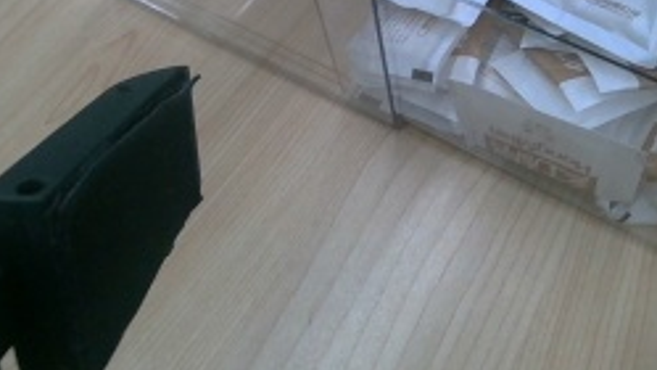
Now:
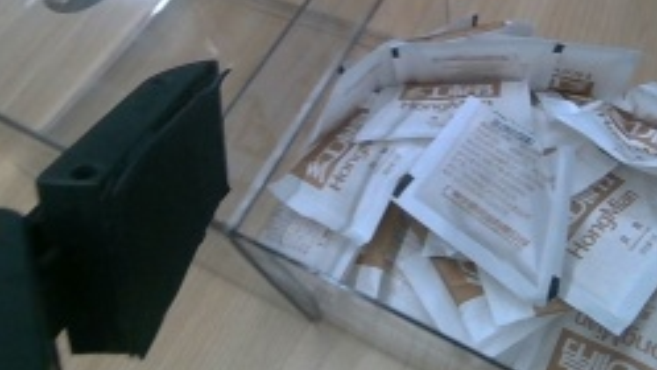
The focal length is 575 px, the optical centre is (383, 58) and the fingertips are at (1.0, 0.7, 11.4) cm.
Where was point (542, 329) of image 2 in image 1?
[641, 111]
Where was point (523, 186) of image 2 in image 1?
out of view
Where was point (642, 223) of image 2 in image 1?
out of view
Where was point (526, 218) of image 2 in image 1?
out of view
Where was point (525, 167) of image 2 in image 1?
out of view
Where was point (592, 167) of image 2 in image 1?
out of view
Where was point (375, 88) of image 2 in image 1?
out of view
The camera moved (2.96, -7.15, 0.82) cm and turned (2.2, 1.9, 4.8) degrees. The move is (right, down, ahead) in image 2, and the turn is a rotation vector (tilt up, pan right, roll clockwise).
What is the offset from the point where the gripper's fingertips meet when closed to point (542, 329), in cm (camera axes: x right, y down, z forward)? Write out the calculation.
Same point in image 1: (641, 111)
Lens distortion: small
With the camera's turn undone = (641, 111) rotated by (-2.2, -1.9, -4.8) degrees = (624, 112)
Parallax in y = 112 - 329 = -217 px
Pixels from centre = 112 - 58 = 54 px
Depth = (focal length * move down - pixels from centre * move ahead) / parallax = (575 * (-7.15) - 54 * 0.82) / (-217) = (-4111.25 - 44.28) / (-217) = -4155.53 / (-217) = 19.1 cm
Right of the camera = (x - centre x) * depth / focal length = (542 - 383) * 19.1 / 575 = 5.3 cm
Down from the camera = (y - centre y) * depth / focal length = (329 - 58) * 19.1 / 575 = 9.0 cm
From the fingertips = (right, down, depth) - fingertips = (5.3, 9.0, 19.1) - (1.0, 0.7, 11.4) = (4.3, 8.3, 7.7) cm
Between the fingers? no
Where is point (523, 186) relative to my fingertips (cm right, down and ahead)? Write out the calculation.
Same point in image 1: out of view, so can't triangulate
Depth by eye ≈ 18.9 cm
Right of the camera = (x - centre x) * depth / focal length = (523 - 383) * 18.9 / 575 = 4.6 cm
Down from the camera = (y - centre y) * depth / focal length = (186 - 58) * 18.9 / 575 = 4.2 cm
From the fingertips = (right, down, depth) - fingertips = (4.6, 4.2, 18.9) - (1.0, 0.7, 11.4) = (3.6, 3.5, 7.5) cm
Between the fingers? no
